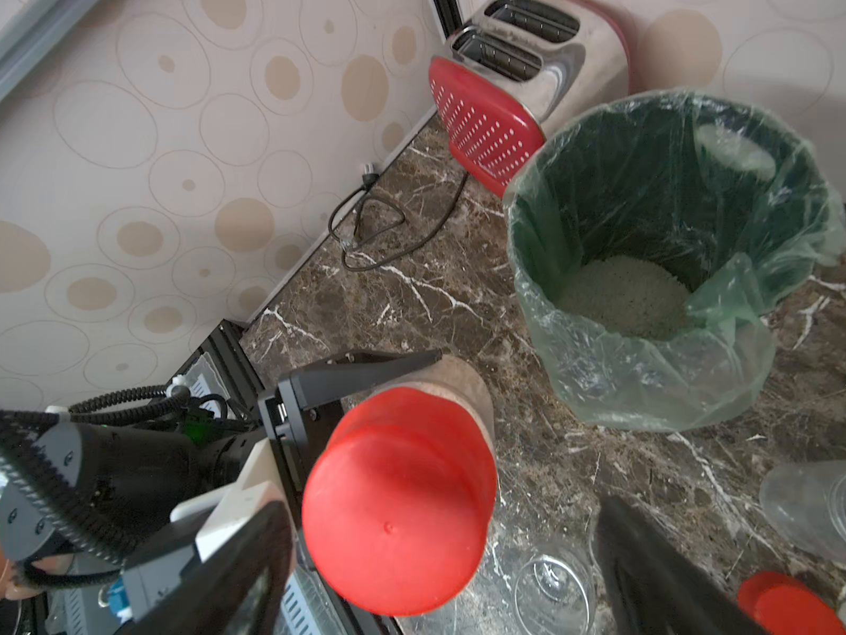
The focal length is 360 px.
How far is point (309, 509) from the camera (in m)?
0.120
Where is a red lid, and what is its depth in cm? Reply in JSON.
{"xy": [404, 477], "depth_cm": 11.4}
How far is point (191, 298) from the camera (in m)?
0.676
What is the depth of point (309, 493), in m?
0.121
